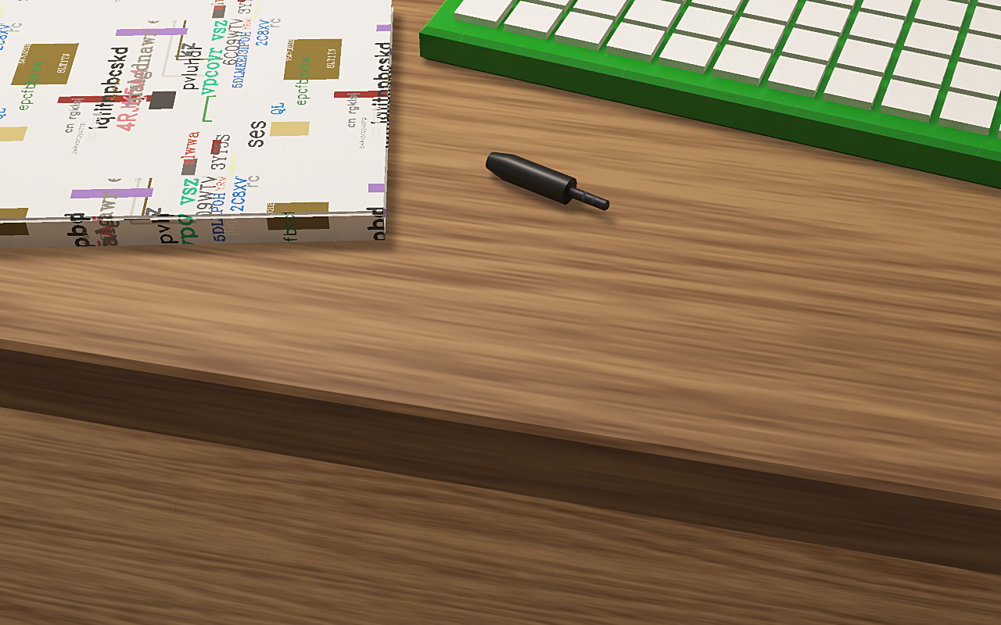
[request] What depth does the camera see the plug at pixel (540, 180) at (mm)?
[reply] 495 mm
[request] Please tell me the depth of the surface at (174, 561) as seen from the camera. (in mm)
[reply] 1349 mm
[request] How far back from the lens is the surface at (559, 243) (mm)?
[reply] 483 mm
[request] Give me the range from the camera to the surface at (209, 167). (in mm)
[reply] 494 mm
[request] which of the surface at (428, 85) and the surface at (436, 305) does the camera see from farther away
[reply] the surface at (428, 85)
[request] Would the surface at (531, 141) be more than 700 mm from the camera in this shot? Reply YES or NO.
[reply] NO
[request] Estimate the distance that separates the surface at (436, 305) and the plug at pixel (540, 180). (in mm)
[reply] 60 mm
[request] How far is the surface at (873, 105) from me, looking through this camera (mm)?
[reply] 513 mm
